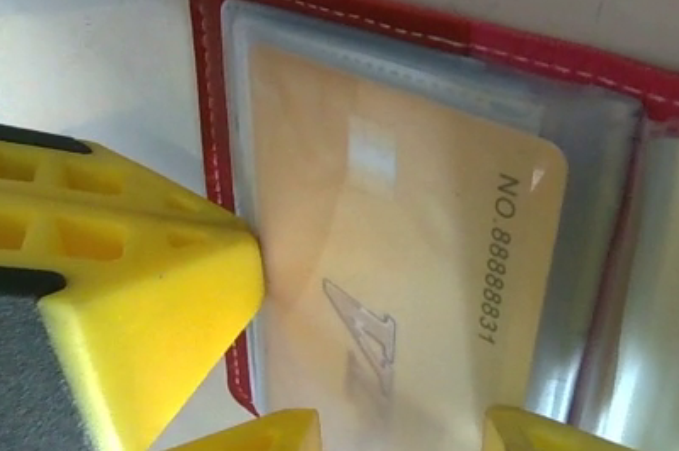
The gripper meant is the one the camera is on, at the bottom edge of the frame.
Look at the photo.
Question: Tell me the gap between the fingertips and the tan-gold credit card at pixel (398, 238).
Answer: I estimate 2.9 cm.

